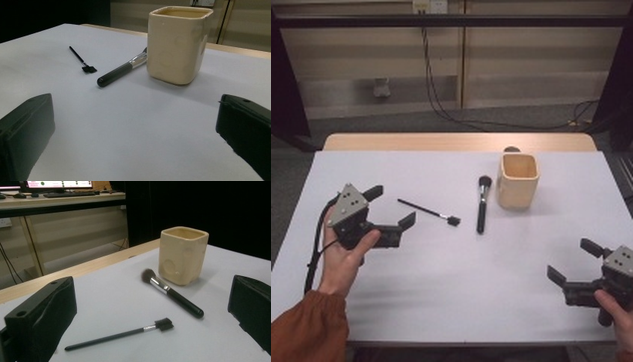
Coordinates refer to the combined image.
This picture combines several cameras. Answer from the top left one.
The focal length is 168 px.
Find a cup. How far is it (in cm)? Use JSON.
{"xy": [178, 43], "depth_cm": 23.8}
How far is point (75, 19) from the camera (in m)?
1.127
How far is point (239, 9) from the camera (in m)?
1.188
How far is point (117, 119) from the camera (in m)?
0.226
